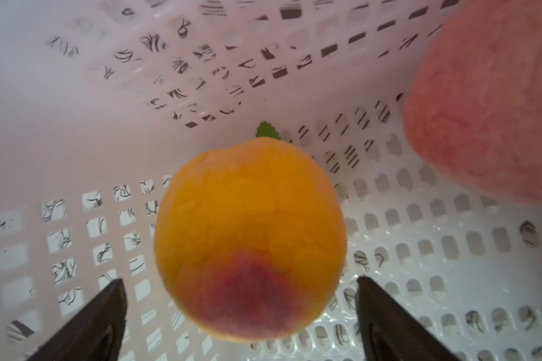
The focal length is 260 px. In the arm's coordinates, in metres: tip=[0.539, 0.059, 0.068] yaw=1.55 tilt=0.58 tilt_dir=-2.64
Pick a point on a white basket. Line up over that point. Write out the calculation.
White basket: pixel (0, 103)
Spot straight below the gripper: (241, 294)
Gap right in the image ≈ -0.063 m
Gap up in the image ≈ 0.062 m
Image right, in the arm's axes = (cos(yaw), sin(yaw)) = (cos(1.55), sin(1.55)) = (0.021, 1.000)
Image up, in the arm's axes = (-sin(yaw), cos(yaw)) = (-1.000, 0.021)
Move = gap right × image right + gap up × image up = -0.063 × (0.021, 1.000) + 0.062 × (-1.000, 0.021) = (-0.063, -0.062) m
Target = tip + move = (0.539, 0.059) + (-0.063, -0.062) = (0.476, -0.003) m
Length of the move = √((-0.063)² + (-0.062)²) = 0.088 m
Lined up to begin with (within 0.02 m)? 0.088 ≥ 0.02, so no
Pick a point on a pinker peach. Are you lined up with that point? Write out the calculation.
Pinker peach: pixel (513, 83)
Spot straight below the gripper: (241, 294)
Gap right in the image ≈ 0.073 m
Gap up in the image ≈ 0.065 m
Image right, in the arm's axes = (cos(yaw), sin(yaw)) = (cos(1.55), sin(1.55)) = (0.021, 1.000)
Image up, in the arm's axes = (-sin(yaw), cos(yaw)) = (-1.000, 0.021)
Move = gap right × image right + gap up × image up = 0.073 × (0.021, 1.000) + 0.065 × (-1.000, 0.021) = (-0.063, 0.074) m
Target = tip + move = (0.539, 0.059) + (-0.063, 0.074) = (0.476, 0.133) m
Length of the move = √((-0.063)² + 0.074²) = 0.097 m
Lined up (within 0.02 m)? 0.097 ≥ 0.02, so no
